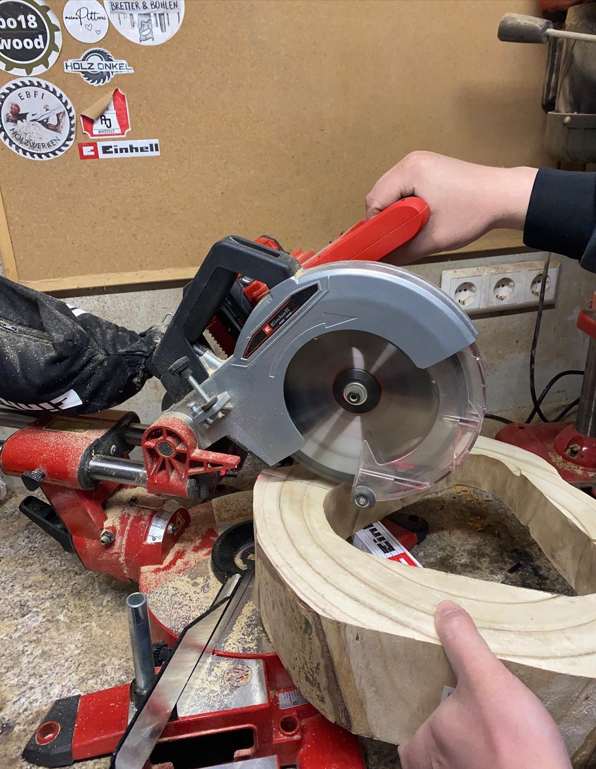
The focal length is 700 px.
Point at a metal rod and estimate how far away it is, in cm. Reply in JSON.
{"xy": [140, 642], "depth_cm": 63.6}
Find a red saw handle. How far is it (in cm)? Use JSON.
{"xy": [361, 239], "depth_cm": 69.5}
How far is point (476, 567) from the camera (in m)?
0.880
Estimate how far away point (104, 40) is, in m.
0.913
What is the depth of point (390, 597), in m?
0.614
